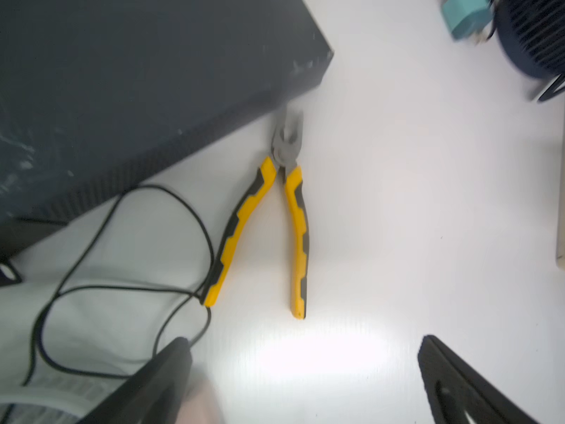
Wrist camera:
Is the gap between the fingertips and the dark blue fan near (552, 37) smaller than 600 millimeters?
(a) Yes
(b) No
(a)
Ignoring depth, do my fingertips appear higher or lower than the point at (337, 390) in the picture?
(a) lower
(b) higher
(b)
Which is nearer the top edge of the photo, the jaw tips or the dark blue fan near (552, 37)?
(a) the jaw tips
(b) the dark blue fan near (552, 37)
(b)
